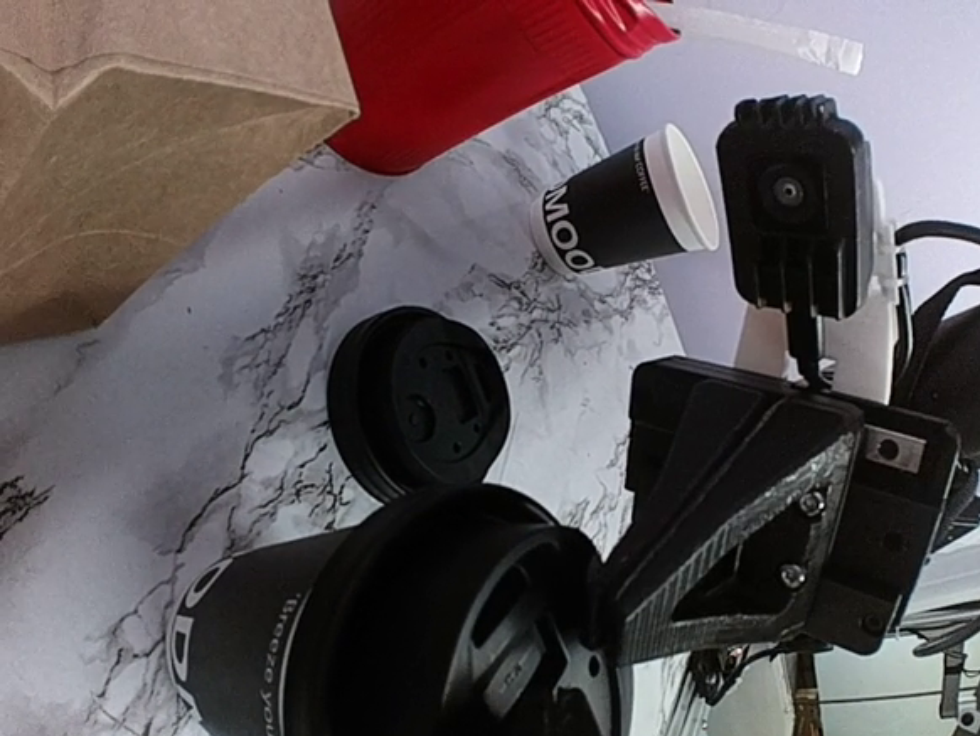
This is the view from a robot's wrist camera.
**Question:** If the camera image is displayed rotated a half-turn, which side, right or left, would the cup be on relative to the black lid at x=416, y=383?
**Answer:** Left

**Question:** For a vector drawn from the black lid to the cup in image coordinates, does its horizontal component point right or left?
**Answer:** Right

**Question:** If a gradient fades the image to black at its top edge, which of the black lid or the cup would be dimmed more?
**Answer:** The cup

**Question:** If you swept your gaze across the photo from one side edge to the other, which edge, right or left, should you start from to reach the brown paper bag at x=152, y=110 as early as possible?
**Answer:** Left

